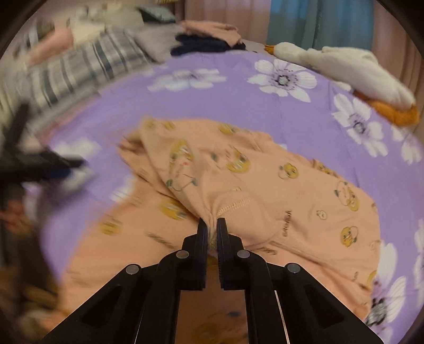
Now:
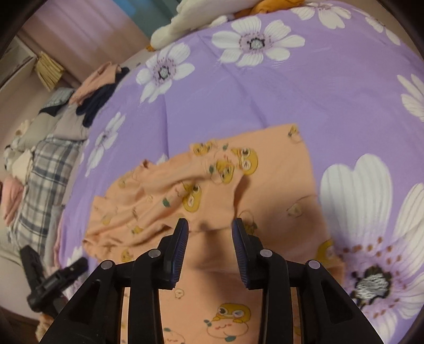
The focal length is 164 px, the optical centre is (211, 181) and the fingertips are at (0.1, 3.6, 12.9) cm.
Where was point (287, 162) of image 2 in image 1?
[370, 218]
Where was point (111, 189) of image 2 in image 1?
[197, 123]
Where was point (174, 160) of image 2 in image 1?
[298, 157]
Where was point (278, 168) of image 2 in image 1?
[366, 218]
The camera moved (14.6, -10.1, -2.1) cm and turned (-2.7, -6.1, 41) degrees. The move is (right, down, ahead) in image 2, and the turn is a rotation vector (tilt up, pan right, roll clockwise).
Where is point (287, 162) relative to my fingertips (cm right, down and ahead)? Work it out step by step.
Same point in image 1: (370, 218)
Lens distortion: too large to triangulate
Depth ≈ 13.9 cm
Right of the camera ≈ 7.0 cm
Down from the camera ≈ -1.8 cm
From the fingertips = (right, down, depth) - fingertips = (7.0, -1.8, 13.9) - (0.1, 3.6, 12.9) = (6.9, -5.4, 1.0) cm
Between the fingers? no
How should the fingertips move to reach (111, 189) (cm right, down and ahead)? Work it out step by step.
Same point in image 1: (197, 123)
Lens distortion: too large to triangulate
Depth ≈ 29.1 cm
Right of the camera ≈ -20.5 cm
Down from the camera ≈ 1.5 cm
From the fingertips = (right, down, depth) - fingertips = (-20.5, 1.5, 29.1) - (0.1, 3.6, 12.9) = (-20.6, -2.1, 16.2) cm
Between the fingers? no
